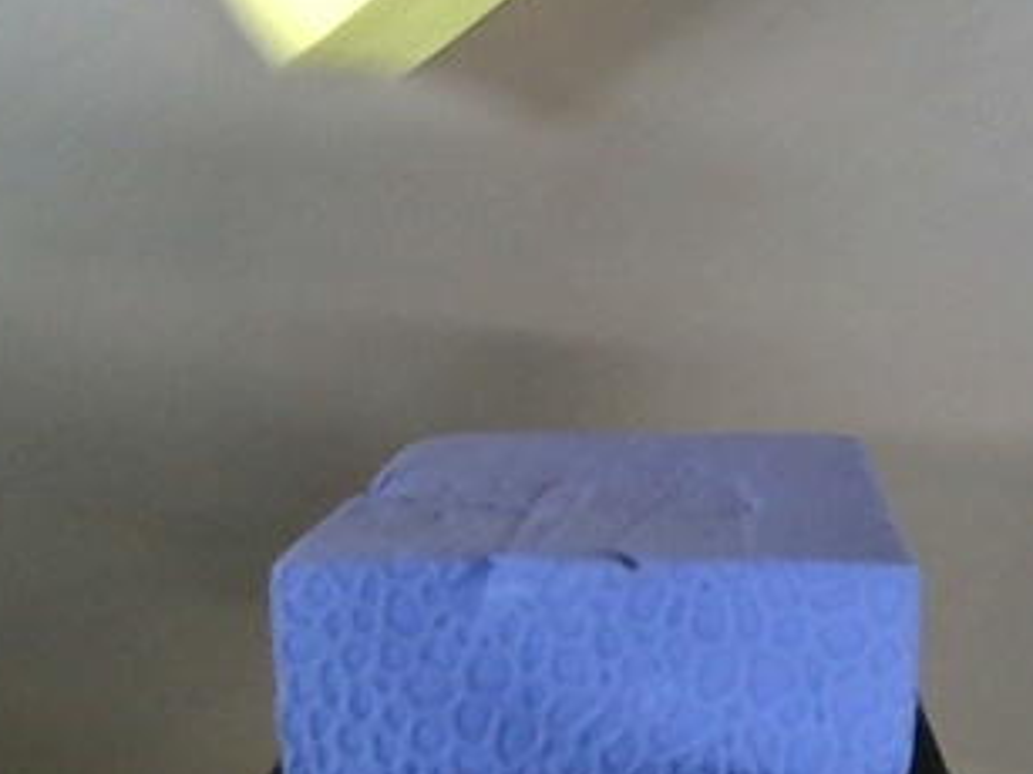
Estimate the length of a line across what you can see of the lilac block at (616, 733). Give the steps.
True size ~ 5.5 cm
Endpoints: (284, 733), (910, 733)
Size in pixels = 910 - 284 = 626 px
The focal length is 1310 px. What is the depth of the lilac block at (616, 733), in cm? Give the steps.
Distance = focal length * true size / size in pixels = 1310 * 5.5 / 626 = 11.5 cm
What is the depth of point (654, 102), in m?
0.26
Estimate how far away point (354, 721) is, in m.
0.11
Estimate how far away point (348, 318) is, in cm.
26.7
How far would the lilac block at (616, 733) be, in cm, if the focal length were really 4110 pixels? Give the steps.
Distance = focal length * true size / size in pixels = 4110 * 5.5 / 626 = 36.1 cm
